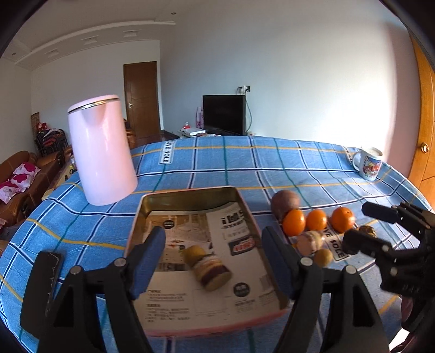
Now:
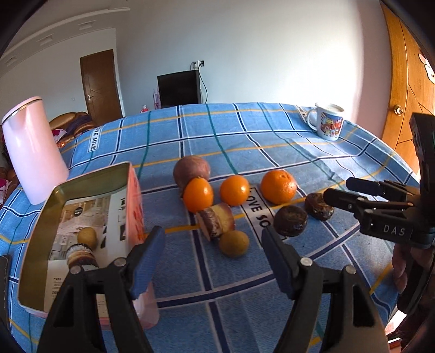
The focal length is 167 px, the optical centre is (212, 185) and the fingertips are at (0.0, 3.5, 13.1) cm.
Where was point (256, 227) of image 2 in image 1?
[331, 248]
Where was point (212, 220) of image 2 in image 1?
[313, 241]
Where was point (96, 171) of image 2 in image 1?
[203, 189]
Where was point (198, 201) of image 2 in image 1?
[296, 227]
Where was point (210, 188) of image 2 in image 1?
[304, 218]
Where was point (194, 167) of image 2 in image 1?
[292, 199]
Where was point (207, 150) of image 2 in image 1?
[281, 182]
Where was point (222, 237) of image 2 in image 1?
[318, 253]
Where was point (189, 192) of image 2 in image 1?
[288, 219]
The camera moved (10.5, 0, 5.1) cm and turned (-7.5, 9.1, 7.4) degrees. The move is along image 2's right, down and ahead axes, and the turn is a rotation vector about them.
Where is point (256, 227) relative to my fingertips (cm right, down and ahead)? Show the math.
In image 1: (331, 248)
Lens distortion: too large to triangulate
Depth by eye ≈ 17.3 cm
Right of the camera ≈ 4.8 cm
Down from the camera ≈ 4.5 cm
From the fingertips = (right, down, depth) - fingertips = (4.8, 4.5, 17.3) - (0.0, 3.5, 13.1) = (4.8, 1.0, 4.2) cm
Is that point where the fingertips would close? no
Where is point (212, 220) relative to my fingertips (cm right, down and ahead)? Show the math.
In image 1: (313, 241)
Lens distortion: too large to triangulate
Depth by eye ≈ 14.8 cm
Right of the camera = (x - centre x) · depth / focal length = (212 - 212) · 14.8 / 167 = 0.0 cm
Down from the camera = (y - centre y) · depth / focal length = (220 - 185) · 14.8 / 167 = 3.1 cm
From the fingertips = (right, down, depth) - fingertips = (0.0, 3.1, 14.8) - (0.0, 3.5, 13.1) = (0.0, -0.4, 1.7) cm
Is that point where the fingertips would close? no
